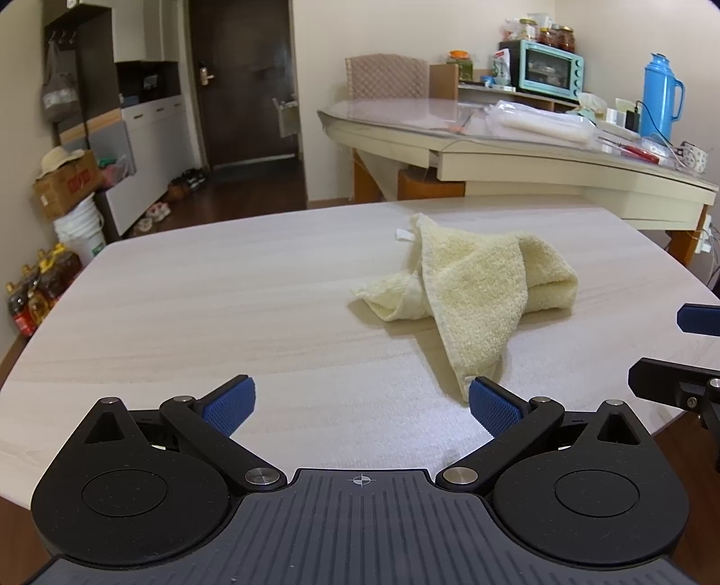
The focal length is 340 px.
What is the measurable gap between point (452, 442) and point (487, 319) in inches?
2.95

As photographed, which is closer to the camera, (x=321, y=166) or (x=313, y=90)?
(x=313, y=90)

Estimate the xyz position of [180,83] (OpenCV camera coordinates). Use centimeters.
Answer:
(-175.4, -207.4, 245.1)

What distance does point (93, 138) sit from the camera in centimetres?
158.6

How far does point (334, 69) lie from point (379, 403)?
184.0 cm

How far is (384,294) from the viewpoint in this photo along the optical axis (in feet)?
0.80

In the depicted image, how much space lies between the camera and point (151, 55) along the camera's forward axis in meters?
1.77

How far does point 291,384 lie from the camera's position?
0.20 meters

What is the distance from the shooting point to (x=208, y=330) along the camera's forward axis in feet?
0.81

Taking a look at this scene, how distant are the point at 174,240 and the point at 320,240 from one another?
200 mm

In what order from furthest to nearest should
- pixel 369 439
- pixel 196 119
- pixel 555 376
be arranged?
1. pixel 196 119
2. pixel 555 376
3. pixel 369 439

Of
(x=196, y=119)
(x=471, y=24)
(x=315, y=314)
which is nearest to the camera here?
(x=315, y=314)

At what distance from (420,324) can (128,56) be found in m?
2.69

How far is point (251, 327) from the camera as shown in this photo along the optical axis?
248 millimetres

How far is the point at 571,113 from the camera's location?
35.47 inches

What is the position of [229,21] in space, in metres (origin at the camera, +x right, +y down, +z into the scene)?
(-1.286, -2.706, 2.287)

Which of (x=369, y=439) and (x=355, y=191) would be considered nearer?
(x=369, y=439)

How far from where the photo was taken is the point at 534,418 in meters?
0.08

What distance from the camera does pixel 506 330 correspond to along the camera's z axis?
0.603 feet

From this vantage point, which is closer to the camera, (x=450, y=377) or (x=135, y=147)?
(x=450, y=377)

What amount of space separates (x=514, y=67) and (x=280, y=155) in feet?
7.53

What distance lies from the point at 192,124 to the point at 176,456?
3.58 meters

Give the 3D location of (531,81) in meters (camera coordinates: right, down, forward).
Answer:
(0.915, -1.150, 1.354)
